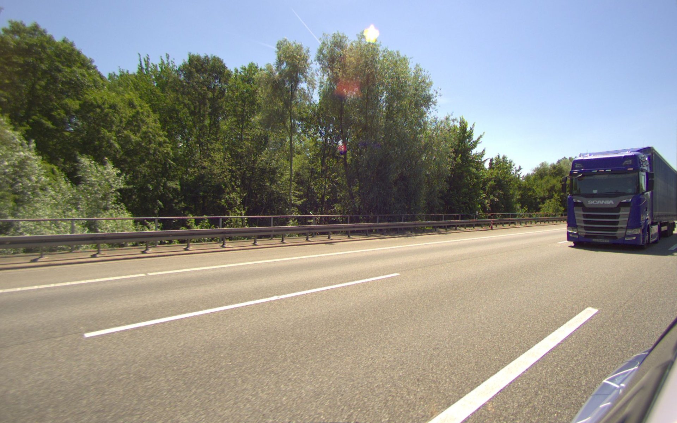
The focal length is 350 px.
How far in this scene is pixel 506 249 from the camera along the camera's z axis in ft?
41.6

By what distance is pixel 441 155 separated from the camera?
30.8 meters

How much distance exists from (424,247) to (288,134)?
1525cm

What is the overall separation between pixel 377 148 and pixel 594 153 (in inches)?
455

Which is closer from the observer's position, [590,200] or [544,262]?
[544,262]

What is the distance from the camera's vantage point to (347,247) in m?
13.6

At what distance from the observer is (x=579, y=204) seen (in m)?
14.3

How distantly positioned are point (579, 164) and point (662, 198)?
431 cm

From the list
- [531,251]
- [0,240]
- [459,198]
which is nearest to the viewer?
[0,240]

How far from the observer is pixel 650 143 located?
1464 centimetres

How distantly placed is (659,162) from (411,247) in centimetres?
1162

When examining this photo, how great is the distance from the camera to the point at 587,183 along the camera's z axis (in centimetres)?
1531

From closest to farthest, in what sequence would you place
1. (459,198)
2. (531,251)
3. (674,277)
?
(674,277), (531,251), (459,198)

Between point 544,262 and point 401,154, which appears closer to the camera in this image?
point 544,262

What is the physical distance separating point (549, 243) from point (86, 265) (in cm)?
1678

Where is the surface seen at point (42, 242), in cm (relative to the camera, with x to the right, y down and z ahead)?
(-792, 92, 952)

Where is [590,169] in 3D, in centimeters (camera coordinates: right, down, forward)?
(1030, -146, 1407)

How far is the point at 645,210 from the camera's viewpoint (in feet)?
42.2

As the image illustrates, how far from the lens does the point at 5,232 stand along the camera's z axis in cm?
1086

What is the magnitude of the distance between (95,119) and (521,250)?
102 feet

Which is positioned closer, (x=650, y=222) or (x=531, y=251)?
(x=531, y=251)

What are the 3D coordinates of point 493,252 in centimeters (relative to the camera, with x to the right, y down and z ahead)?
(533, 146, 1167)

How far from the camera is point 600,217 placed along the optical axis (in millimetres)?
13798
